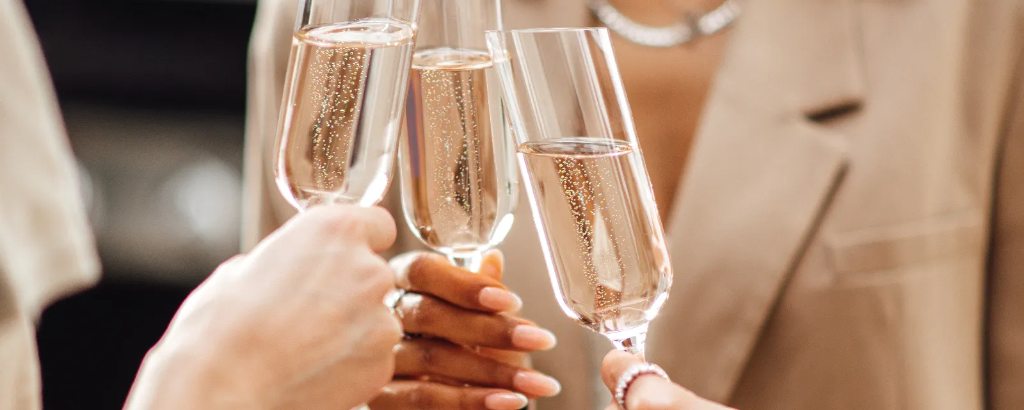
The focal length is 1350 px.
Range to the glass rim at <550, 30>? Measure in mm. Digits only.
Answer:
599
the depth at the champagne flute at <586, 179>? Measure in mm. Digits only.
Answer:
593
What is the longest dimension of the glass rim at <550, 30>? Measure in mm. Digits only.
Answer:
53
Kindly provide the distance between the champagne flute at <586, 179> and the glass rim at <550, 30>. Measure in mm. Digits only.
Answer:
68
